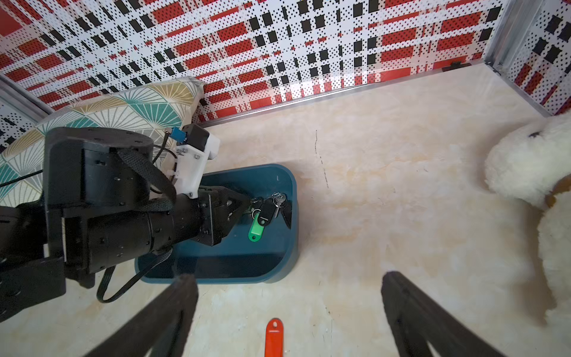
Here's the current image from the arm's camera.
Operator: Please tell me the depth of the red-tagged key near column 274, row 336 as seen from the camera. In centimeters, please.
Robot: About 24.7 cm from the camera.
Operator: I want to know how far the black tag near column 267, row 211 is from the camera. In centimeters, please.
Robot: The camera is 34.6 cm from the black tag near column 267, row 211.
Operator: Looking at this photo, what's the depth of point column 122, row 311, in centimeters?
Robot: It's 32.1 cm away.
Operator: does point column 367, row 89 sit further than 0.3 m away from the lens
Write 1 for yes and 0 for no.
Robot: 1
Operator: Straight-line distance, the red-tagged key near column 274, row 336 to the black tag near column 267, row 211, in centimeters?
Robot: About 16.3 cm, straight-line.
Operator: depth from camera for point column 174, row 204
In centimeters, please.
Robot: Point column 174, row 204 sits about 22.4 cm away.
